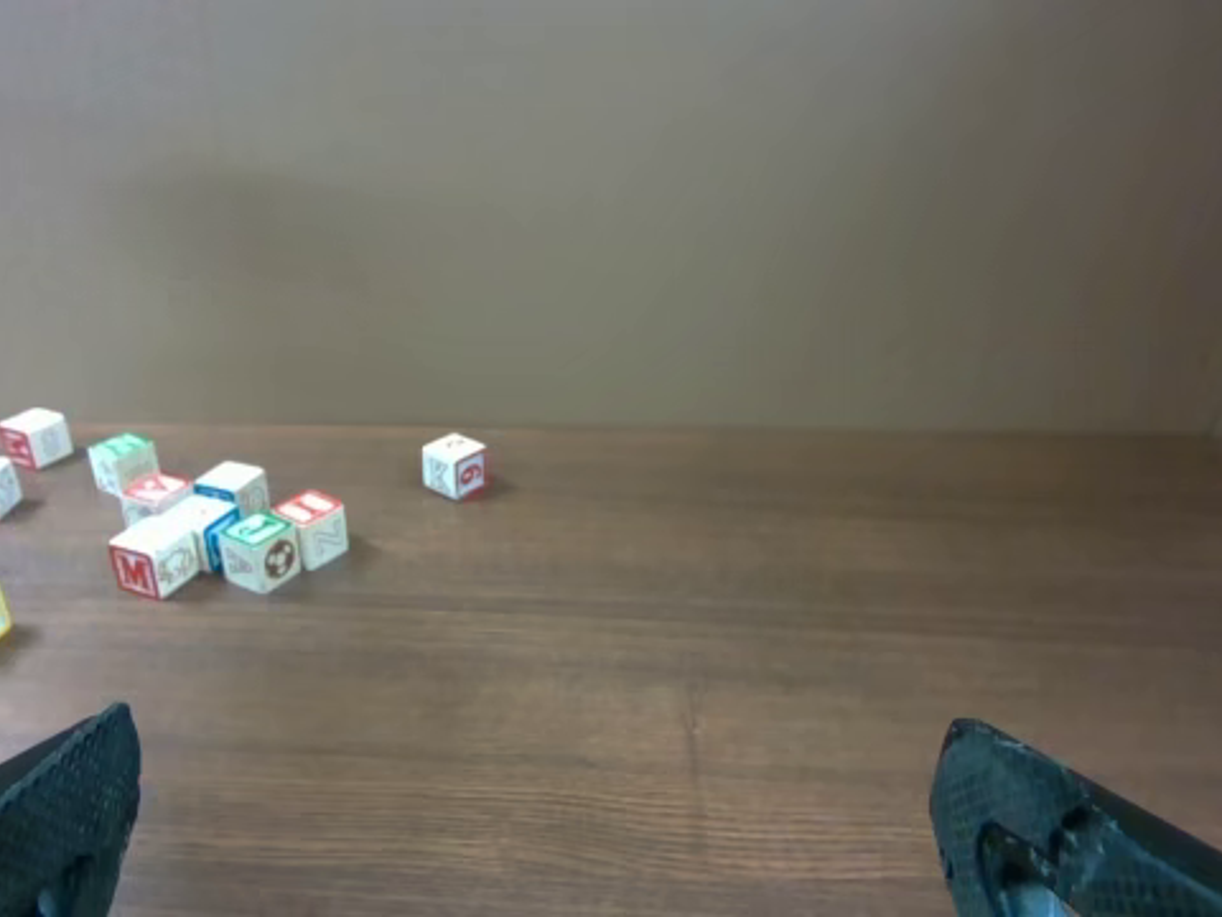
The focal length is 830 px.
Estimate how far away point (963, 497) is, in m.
0.54
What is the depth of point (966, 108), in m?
0.54
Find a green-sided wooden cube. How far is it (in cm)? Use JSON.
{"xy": [258, 538], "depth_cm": 42.9}
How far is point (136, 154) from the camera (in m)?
0.56
